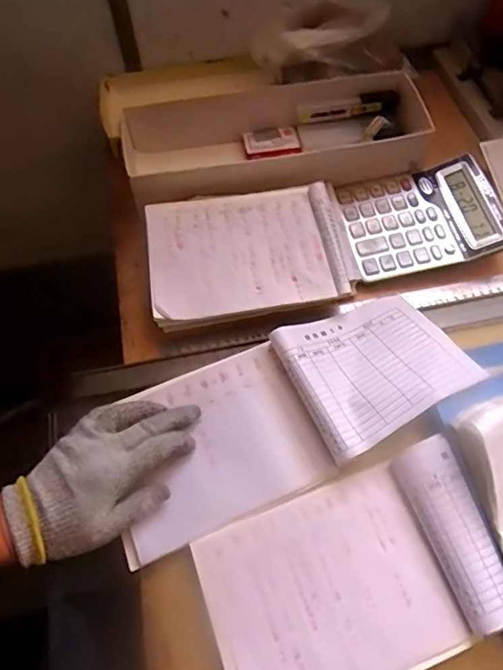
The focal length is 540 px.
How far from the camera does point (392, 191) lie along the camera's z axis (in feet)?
1.998

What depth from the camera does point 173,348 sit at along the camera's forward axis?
54.6cm

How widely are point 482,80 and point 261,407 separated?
1.803ft

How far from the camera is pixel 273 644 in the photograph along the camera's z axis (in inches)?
16.19

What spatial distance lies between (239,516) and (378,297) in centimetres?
26.1

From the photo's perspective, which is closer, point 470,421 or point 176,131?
point 470,421

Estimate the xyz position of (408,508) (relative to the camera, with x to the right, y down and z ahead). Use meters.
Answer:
(0.130, 0.142, 0.453)

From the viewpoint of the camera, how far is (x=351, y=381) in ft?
1.629

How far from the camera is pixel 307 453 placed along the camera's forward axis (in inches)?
19.07

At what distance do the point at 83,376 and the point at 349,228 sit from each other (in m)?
0.321

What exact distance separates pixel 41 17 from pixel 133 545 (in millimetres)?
586

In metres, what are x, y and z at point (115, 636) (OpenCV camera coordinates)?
(-0.208, 0.462, 0.867)

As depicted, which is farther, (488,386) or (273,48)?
(273,48)

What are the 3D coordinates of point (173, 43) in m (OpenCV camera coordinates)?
(-0.102, -0.382, 0.676)

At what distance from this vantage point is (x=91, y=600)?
0.862 metres

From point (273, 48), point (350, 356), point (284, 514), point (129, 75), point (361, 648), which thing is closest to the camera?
point (361, 648)

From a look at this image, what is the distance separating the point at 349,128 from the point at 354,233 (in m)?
0.173

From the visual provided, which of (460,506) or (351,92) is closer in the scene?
(460,506)

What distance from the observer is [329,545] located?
44.2 cm

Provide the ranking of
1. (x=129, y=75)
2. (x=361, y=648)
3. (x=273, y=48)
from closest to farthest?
1. (x=361, y=648)
2. (x=273, y=48)
3. (x=129, y=75)

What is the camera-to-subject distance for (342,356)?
0.514 metres

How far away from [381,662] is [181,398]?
25.8 cm

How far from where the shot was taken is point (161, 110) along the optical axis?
61.8 cm
